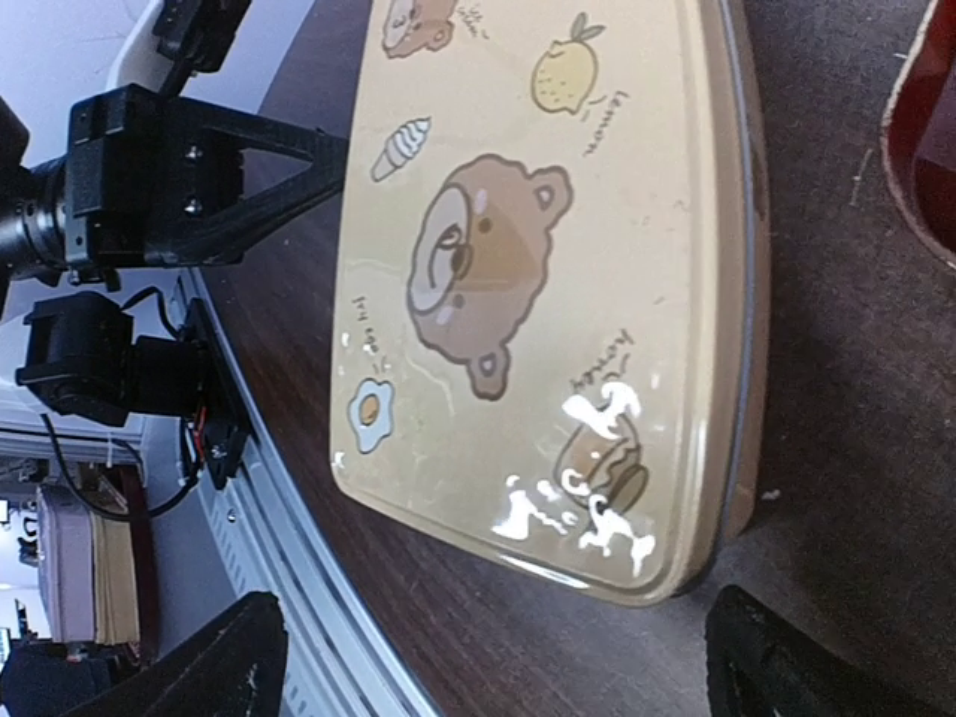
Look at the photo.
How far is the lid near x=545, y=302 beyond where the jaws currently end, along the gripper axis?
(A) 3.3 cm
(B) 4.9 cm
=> A
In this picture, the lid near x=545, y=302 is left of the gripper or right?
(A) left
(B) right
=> B
